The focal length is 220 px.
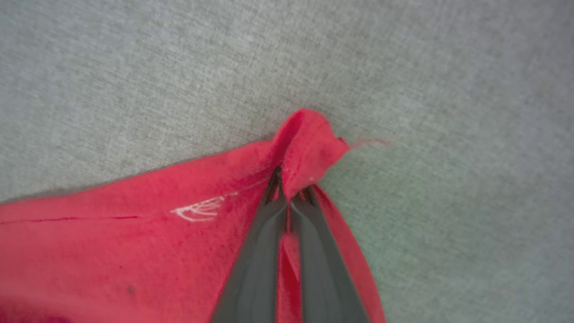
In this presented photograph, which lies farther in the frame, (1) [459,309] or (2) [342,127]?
(1) [459,309]

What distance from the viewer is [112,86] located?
0.077m

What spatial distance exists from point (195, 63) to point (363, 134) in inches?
2.44

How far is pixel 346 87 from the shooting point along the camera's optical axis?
71 millimetres

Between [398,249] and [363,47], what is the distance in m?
0.078

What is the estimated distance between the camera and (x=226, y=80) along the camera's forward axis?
75 mm

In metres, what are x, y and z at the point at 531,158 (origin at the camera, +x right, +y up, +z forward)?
(0.094, 0.000, 0.079)

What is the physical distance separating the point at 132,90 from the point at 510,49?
0.130m

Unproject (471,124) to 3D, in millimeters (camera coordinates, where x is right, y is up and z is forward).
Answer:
(64, 12, 75)

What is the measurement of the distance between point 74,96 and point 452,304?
7.27 inches

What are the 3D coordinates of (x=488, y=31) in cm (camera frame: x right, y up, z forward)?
(6.5, 4.1, 6.7)

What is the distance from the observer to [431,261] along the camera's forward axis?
92 mm

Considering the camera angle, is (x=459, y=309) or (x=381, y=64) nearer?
(x=381, y=64)

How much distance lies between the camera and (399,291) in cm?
9.7

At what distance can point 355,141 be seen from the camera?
3.01 inches

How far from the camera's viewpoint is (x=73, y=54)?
0.241 ft

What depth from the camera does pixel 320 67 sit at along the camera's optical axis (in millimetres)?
70

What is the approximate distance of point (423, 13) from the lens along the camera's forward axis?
2.56 inches

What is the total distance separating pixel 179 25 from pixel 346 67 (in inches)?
2.22

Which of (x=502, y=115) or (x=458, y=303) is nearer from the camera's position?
(x=502, y=115)

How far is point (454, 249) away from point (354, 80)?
8.3cm
